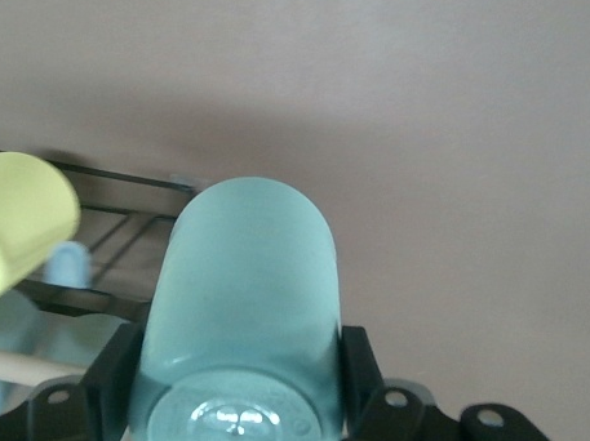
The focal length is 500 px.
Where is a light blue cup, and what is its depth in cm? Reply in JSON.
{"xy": [236, 395], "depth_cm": 11.8}
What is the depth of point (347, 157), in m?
0.40
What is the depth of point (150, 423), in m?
0.12
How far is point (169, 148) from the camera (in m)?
0.40
